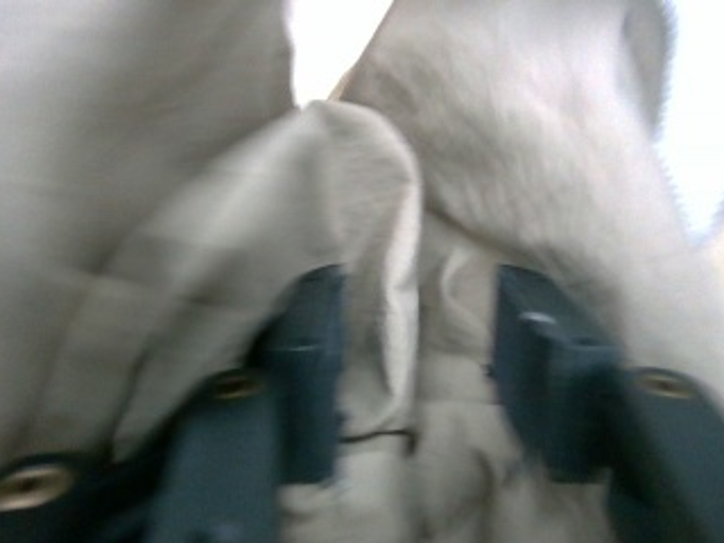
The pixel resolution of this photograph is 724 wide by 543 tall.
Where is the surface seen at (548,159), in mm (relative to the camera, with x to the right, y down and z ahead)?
(44, -26, 114)

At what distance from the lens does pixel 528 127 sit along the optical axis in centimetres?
11.4

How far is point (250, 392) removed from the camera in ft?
0.234

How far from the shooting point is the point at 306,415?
0.261 ft

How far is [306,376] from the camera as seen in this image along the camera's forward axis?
79 mm

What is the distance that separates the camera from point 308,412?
7.9cm

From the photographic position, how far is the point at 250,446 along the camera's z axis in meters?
0.061

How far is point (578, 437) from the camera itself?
0.074m

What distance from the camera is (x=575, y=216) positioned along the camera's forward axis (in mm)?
113

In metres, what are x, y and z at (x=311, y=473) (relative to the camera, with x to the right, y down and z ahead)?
(-0.008, 0.033, 0.080)

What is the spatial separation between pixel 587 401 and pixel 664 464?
18mm

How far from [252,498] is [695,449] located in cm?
5.2

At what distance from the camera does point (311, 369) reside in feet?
0.258

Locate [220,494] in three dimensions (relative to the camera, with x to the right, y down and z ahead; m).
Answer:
(-0.015, 0.024, 0.054)
